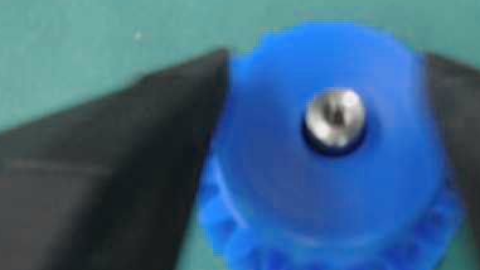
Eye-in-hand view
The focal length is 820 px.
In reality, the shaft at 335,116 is 1.3 cm wide.
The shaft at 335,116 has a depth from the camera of 16.6 cm.
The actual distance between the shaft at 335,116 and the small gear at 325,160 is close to 0.9 cm.
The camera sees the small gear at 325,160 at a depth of 16.5 cm.
